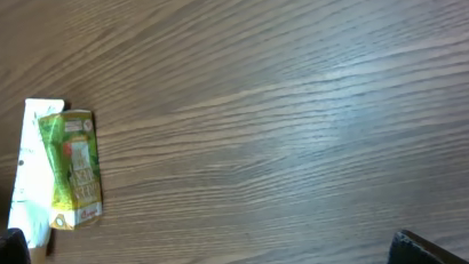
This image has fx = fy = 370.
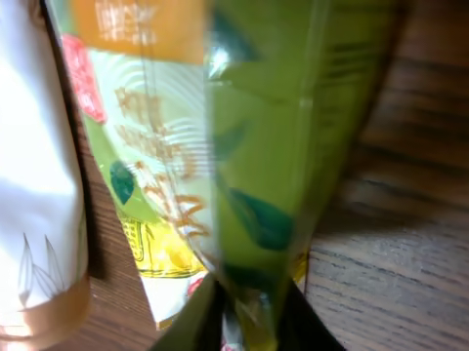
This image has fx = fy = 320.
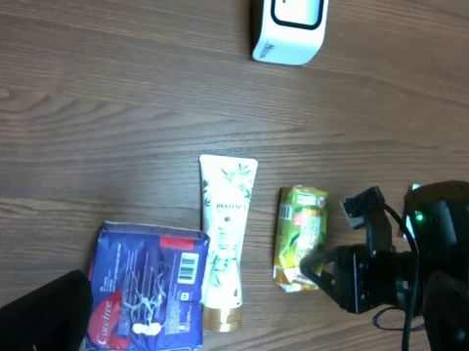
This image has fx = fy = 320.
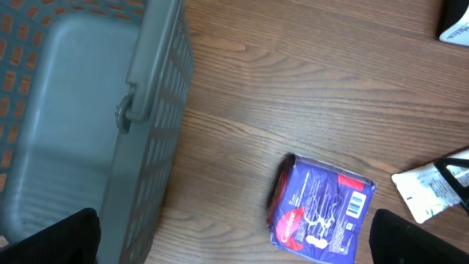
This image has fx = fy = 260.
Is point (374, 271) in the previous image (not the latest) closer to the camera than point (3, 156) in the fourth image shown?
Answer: Yes.
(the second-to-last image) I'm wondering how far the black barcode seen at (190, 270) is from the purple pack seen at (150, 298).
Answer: 5.0 cm.
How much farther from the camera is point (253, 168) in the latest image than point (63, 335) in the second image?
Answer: 25.3 cm.
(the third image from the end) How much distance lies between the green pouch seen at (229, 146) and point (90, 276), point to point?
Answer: 16.8 cm.
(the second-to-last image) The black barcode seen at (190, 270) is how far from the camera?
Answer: 35.3 cm.
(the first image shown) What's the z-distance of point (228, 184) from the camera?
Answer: 39.6 cm.
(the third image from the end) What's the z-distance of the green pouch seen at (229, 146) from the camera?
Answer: 5.7 cm.
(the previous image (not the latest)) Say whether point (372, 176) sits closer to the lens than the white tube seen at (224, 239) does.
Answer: No.
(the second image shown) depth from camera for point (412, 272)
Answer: 9.3 cm.
